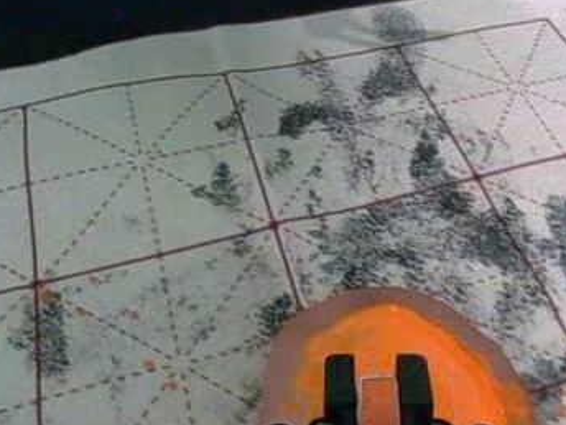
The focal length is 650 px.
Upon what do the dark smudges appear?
The dark smudges are on a pale sheet printed with a reddish grid.
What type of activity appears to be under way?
Apparently painting or marking with pigment
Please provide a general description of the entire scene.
A pale sheet with solid reddish grid lines and dashed diagonals covers most of the view, and it bears dark smudges and a few orange spots. A rounded object with an orange interior and a brownish-pink rim lies at the bottom, behind two black gripper fingers. A dark area is visible beyond the top edge of the sheet.
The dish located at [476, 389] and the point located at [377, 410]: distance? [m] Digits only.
0.087
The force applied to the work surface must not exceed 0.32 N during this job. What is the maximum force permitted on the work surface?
0.32 N
